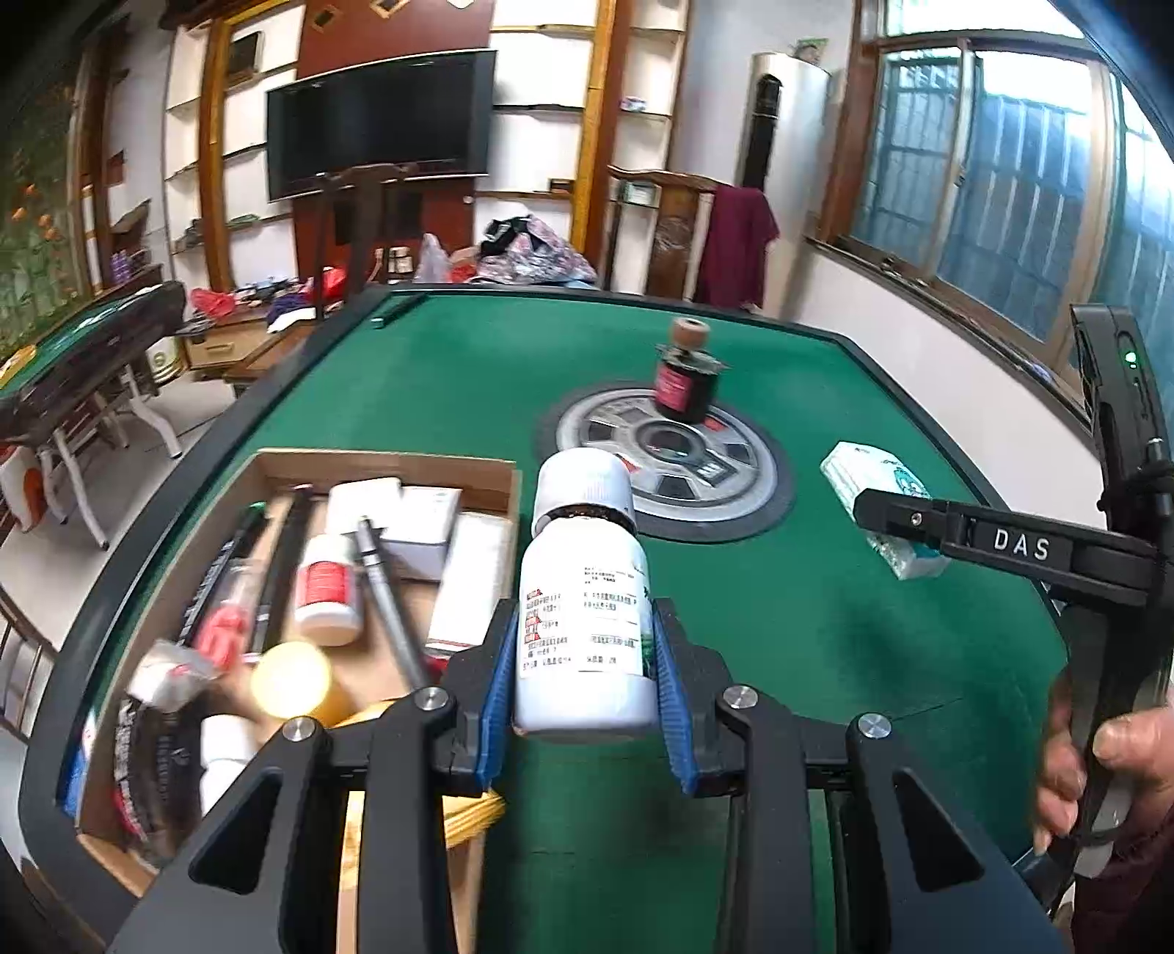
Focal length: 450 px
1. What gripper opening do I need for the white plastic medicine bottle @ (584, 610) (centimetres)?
Approximately 3.2 cm
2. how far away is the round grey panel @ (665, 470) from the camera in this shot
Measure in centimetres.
Approximately 34.9 cm
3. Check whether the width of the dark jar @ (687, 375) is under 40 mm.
Nope
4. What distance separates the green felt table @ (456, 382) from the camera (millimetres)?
Approximately 428 mm
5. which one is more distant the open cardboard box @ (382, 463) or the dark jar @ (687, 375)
The dark jar
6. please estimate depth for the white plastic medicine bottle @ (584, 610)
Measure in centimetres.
Approximately 9.6 cm
